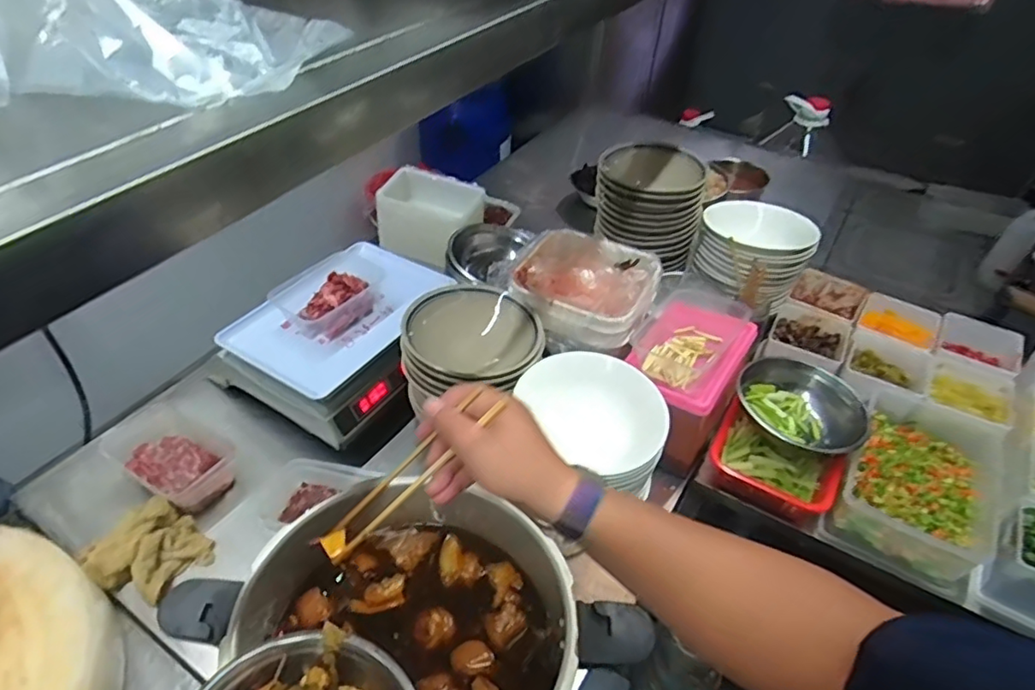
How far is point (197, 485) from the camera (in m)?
0.835
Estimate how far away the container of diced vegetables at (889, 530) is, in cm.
81.2
